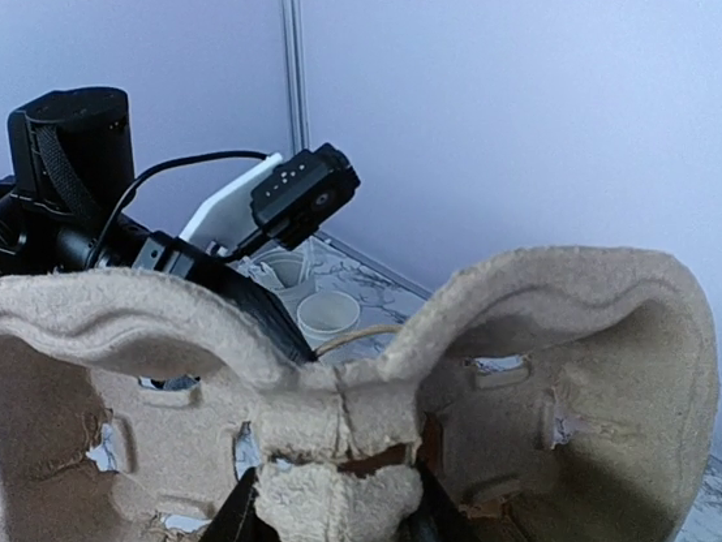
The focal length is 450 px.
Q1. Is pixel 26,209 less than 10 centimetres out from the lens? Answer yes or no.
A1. No.

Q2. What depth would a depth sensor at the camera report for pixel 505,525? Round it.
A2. 11 centimetres.

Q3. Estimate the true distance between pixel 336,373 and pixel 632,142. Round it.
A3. 58 centimetres.

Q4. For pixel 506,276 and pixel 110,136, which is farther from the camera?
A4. Pixel 110,136.

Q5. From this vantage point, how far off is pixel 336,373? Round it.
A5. 7 centimetres.

